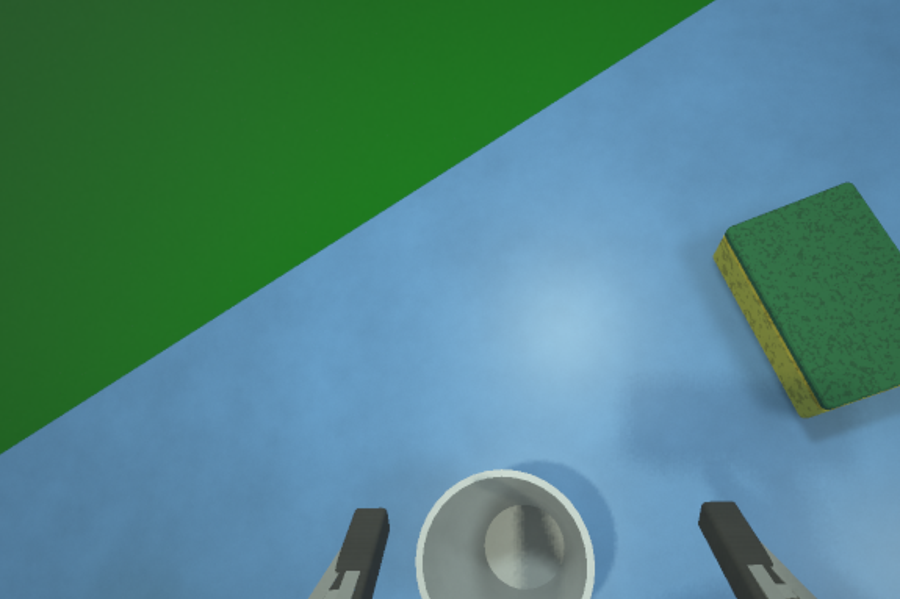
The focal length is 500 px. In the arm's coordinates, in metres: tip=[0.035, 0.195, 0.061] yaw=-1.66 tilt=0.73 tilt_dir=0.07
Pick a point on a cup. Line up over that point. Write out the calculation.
Cup: pixel (504, 565)
Where the gripper would land if lowered vertically: (560, 512)
Offset right in the picture ~ -0.036 m
Offset up in the picture ~ -0.029 m
Picture right, in the arm's axes = (cos(yaw), sin(yaw)) = (cos(-1.66), sin(-1.66)) = (-0.089, -0.996)
Picture up, in the arm's axes = (-sin(yaw), cos(yaw)) = (0.996, -0.089)
Move = offset right * picture right + offset up * picture up = -0.036 * (-0.089, -0.996) + (-0.029) * (0.996, -0.089) = (-0.026, 0.038) m
New position = tip + move = (0.035, 0.195) + (-0.026, 0.038) = (0.009, 0.233) m
Distance to move = sqrt((-0.026)**2 + 0.038**2) = 0.046 m
Lined up before the move (within 0.02 m)? 0.046 >= 0.02, so no
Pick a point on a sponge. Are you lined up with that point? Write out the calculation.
Sponge: pixel (835, 302)
Where the gripper would land if lowered vertically: (560, 512)
Offset right in the picture ~ 0.151 m
Offset up in the picture ~ 0.105 m
Picture right, in the arm's axes = (cos(yaw), sin(yaw)) = (cos(-1.66), sin(-1.66)) = (-0.089, -0.996)
Picture up, in the arm's axes = (-sin(yaw), cos(yaw)) = (0.996, -0.089)
Move = offset right * picture right + offset up * picture up = 0.151 * (-0.089, -0.996) + 0.105 * (0.996, -0.089) = (0.091, -0.160) m
New position = tip + move = (0.035, 0.195) + (0.091, -0.160) = (0.126, 0.035) m
Distance to move = sqrt(0.091**2 + (-0.160)**2) = 0.184 m
Lined up (within 0.02 m)? 0.184 >= 0.02, so no
